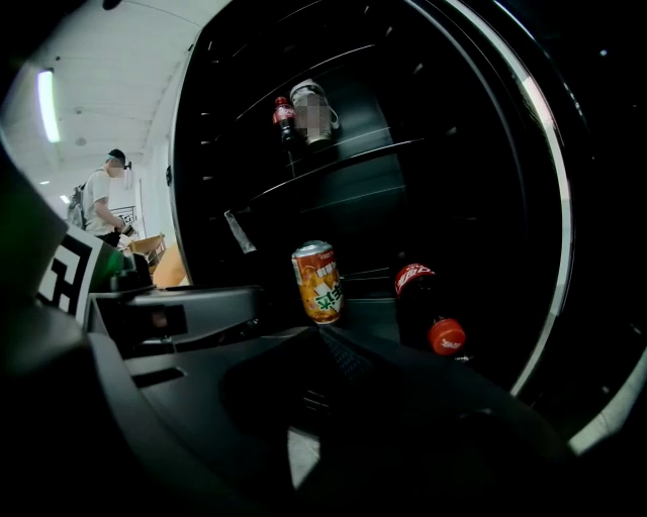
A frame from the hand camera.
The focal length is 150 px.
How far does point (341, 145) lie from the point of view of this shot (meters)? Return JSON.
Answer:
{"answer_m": 0.331}
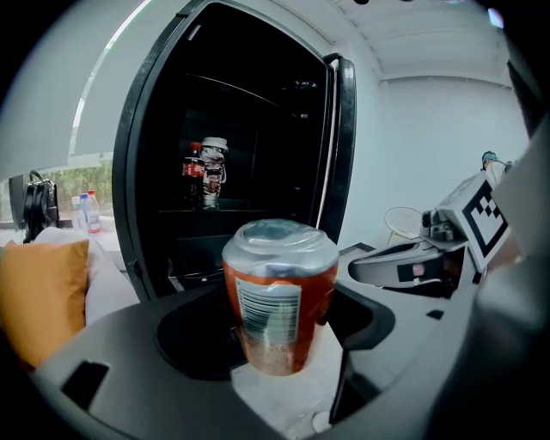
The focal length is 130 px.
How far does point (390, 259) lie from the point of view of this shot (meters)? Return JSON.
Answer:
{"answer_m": 0.105}
